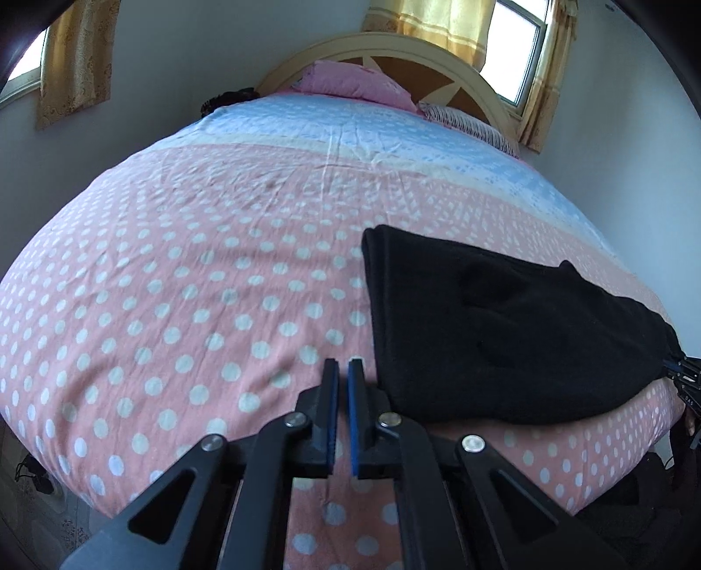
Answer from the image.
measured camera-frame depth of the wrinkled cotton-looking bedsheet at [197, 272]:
14.6 cm
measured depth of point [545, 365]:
13.7 cm
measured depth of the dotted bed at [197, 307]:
13.1 cm
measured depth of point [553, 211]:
50.2 cm
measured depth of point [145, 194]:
19.5 cm
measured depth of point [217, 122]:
42.4 cm
